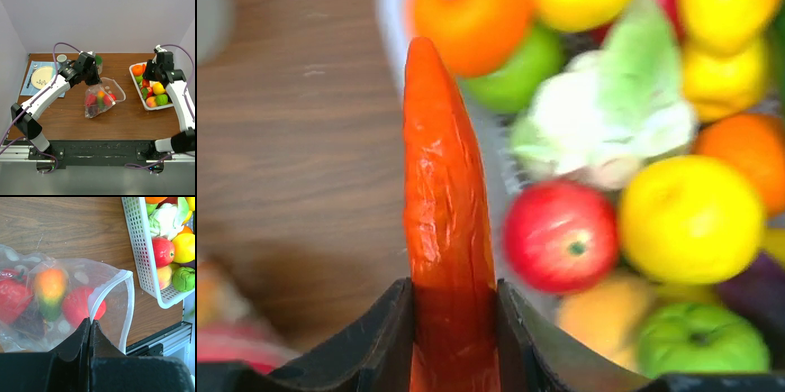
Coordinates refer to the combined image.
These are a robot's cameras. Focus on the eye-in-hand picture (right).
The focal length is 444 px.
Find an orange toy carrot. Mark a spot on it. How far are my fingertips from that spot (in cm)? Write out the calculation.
Where the fingertips would meet: at (455, 286), depth ≈ 14.9 cm
Orange toy carrot: at (450, 248), depth ≈ 13.6 cm
Forward = object depth - fingertip depth = 13.6 - 14.9 = -1.3 cm
Right of the fingertips ≈ -0.2 cm
Down from the fingertips ≈ -1.3 cm
Straight-line distance = sqrt(forward^2 + right^2 + down^2) = sqrt((-1.3)^2 + (-0.2)^2 + (-1.3)^2) = 1.8 cm
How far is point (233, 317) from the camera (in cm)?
32.5
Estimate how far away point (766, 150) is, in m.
0.271
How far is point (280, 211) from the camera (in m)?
0.407
